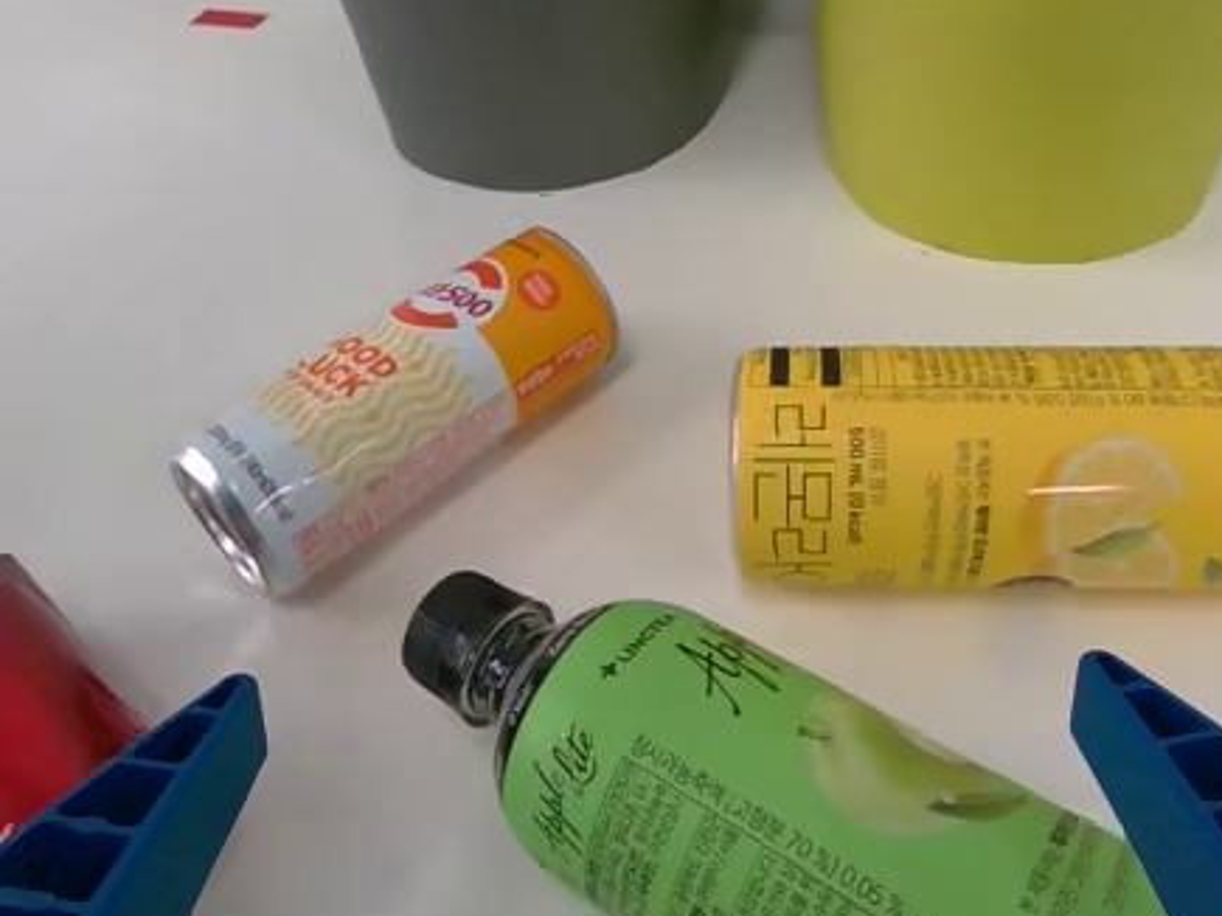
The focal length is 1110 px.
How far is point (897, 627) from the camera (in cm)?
30.1
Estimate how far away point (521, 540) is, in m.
0.332
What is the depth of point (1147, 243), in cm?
41.8
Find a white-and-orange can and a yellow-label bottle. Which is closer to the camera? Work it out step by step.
White-and-orange can: at (324, 459), depth ≈ 30.0 cm
Yellow-label bottle: at (925, 470), depth ≈ 26.9 cm
Comparison: 26.9 < 30.0
Answer: yellow-label bottle
